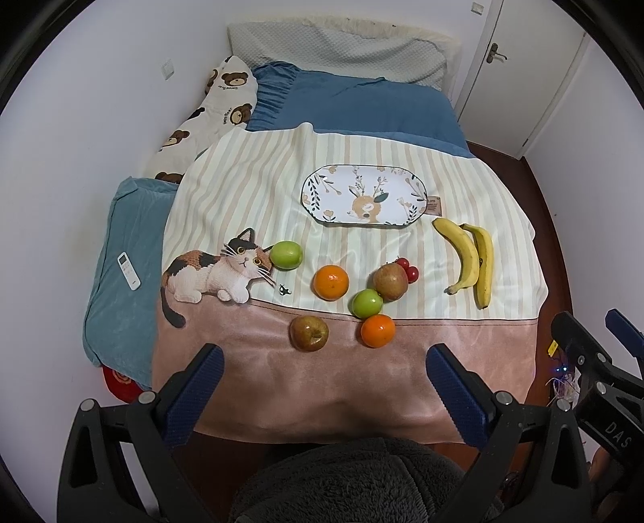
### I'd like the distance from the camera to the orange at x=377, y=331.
~39.6 cm

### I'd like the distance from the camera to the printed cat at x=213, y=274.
~43.0 cm

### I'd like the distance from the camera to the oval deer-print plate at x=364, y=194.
~51.6 cm

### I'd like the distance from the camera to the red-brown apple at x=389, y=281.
~40.8 cm

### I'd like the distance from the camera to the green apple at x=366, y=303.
~41.7 cm

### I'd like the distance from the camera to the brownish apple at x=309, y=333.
~38.9 cm

